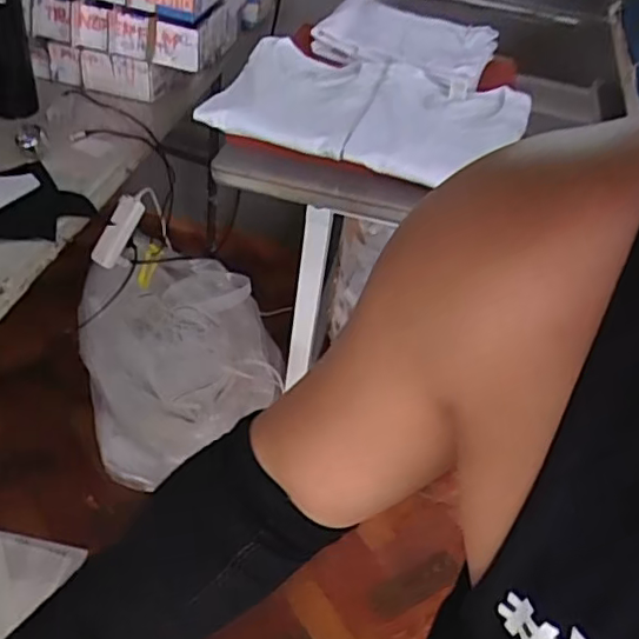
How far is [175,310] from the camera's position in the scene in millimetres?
1436

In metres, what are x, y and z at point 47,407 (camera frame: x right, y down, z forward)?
(-0.678, 0.220, 1.719)

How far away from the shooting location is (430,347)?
0.270 m

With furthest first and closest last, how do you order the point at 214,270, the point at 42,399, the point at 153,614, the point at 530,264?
the point at 42,399 → the point at 214,270 → the point at 153,614 → the point at 530,264

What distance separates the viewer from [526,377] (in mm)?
243

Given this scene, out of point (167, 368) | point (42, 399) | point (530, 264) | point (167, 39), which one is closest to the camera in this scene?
point (530, 264)

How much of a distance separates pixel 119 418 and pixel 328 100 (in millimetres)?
761

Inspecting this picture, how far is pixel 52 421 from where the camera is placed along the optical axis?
171.0 centimetres

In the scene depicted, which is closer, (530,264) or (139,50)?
(530,264)

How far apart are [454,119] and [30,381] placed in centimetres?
123.0

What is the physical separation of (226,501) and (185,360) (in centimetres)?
96.4

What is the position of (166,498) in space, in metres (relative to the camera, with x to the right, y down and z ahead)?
(-0.094, 0.110, 0.425)

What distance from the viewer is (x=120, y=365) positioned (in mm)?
1326

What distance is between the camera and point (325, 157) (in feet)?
3.092

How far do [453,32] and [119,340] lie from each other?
832 millimetres

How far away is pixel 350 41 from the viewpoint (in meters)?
1.185

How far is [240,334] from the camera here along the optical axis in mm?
1416

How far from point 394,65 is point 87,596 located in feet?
3.125

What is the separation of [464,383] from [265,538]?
0.626 feet

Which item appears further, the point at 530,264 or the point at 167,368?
the point at 167,368

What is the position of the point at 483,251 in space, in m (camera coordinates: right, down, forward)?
(0.059, -0.025, 0.251)

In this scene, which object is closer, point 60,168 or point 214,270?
point 60,168

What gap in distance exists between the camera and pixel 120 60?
124.2cm
